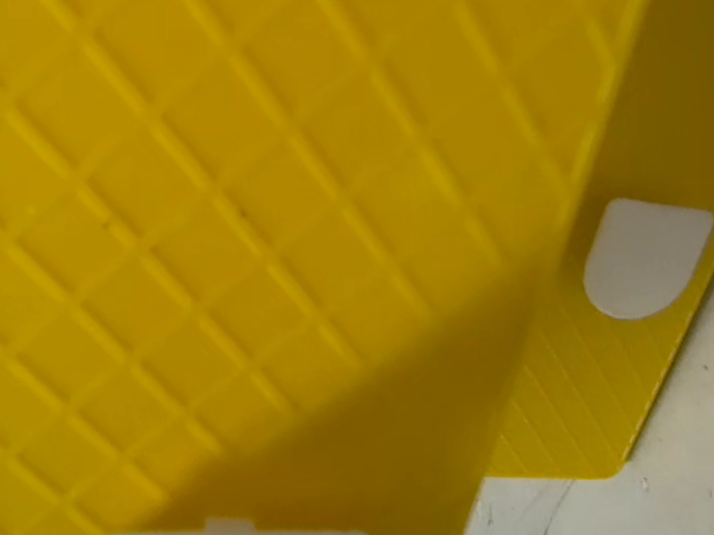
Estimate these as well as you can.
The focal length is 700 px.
Operator: For this image, determine the depth of the surface at 627,259. Tell me briefly.
Robot: Somewhere near 24.2 cm.
Operator: Estimate the camera's range to the surface at 644,499. Tell me briefly.
Robot: The camera is 29.6 cm from the surface at 644,499.
Operator: Measure the straight-line distance from the surface at 118,519 to the surface at 627,259. Tell me briefly.
Robot: About 19.7 cm apart.
Operator: Find the real distance, not the image one, between the surface at 644,499 and the surface at 496,148. Tell me briefly.
Robot: It comes to 25.7 cm.
